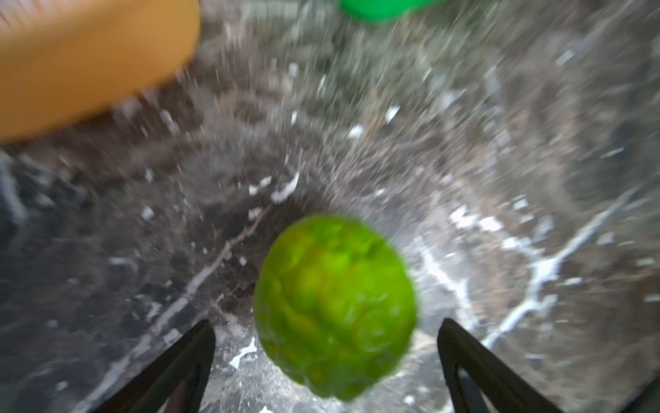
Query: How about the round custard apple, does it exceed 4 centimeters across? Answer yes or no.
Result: yes
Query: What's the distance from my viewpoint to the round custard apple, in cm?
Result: about 7.7 centimeters
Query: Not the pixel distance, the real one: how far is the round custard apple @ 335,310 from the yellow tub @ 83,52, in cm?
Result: about 12.9 centimeters
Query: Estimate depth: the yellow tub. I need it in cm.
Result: about 8.7 centimeters
